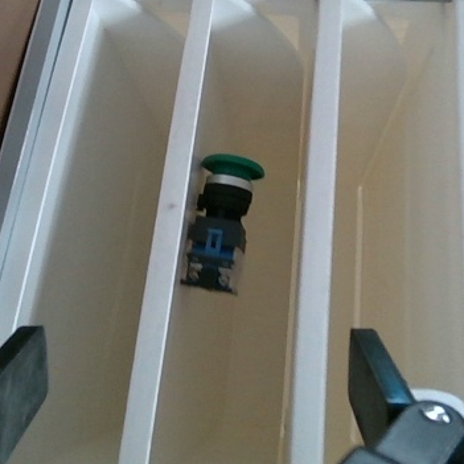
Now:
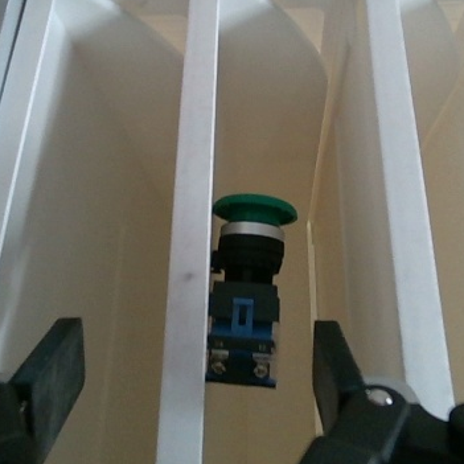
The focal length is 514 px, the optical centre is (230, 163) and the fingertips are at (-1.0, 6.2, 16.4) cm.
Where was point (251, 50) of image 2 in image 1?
[240, 46]
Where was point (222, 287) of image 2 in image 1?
[202, 220]
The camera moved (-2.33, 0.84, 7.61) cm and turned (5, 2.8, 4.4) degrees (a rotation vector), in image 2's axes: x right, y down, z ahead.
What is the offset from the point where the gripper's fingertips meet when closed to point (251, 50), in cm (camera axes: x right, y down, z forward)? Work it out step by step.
Match in image 1: (240, 46)
Lens distortion: small
Without the rotation = (240, 46) rotated by (-5, -2.8, -4.4) degrees = (208, 93)
Shift in x = 208 - 251 = -43 px
Pixels from centre = 208 - 230 = -22 px
Depth = (focal length * move right - pixels from centre * move ahead) / shift = (514 * (-2.33) - (-22) * 7.61) / (-43) = (-1197.62 - (-167.42)) / (-43) = -1030.2 / (-43) = 24.0 cm
Right of the camera = (x - centre x) * depth / focal length = (251 - 230) * 24.0 / 514 = 1.0 cm
Down from the camera = (y - centre y) * depth / focal length = (50 - 163) * 24.0 / 514 = -5.3 cm
Offset = (right, down, depth) - fingertips = (1.0, -5.3, 24.0) - (-1.0, 6.2, 16.4) = (2.0, -11.5, 7.6) cm
Between the fingers? no
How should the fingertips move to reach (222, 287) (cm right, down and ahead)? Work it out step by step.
Match in image 1: (202, 220)
Lens distortion: small
Without the rotation = (202, 220) rotated by (-5, -2.8, -4.4) degrees = (182, 269)
Shift in x = 182 - 222 = -40 px
Pixels from centre = 182 - 230 = -48 px
Depth = (focal length * move right - pixels from centre * move ahead) / shift = (514 * (-2.33) - (-48) * 7.61) / (-40) = (-1197.62 - (-365.28)) / (-40) = -832.34 / (-40) = 20.8 cm
Right of the camera = (x - centre x) * depth / focal length = (222 - 230) * 20.8 / 514 = -0.3 cm
Down from the camera = (y - centre y) * depth / focal length = (287 - 163) * 20.8 / 514 = 5.0 cm
Offset = (right, down, depth) - fingertips = (-0.3, 5.0, 20.8) - (-1.0, 6.2, 16.4) = (0.7, -1.2, 4.4) cm
Between the fingers? no
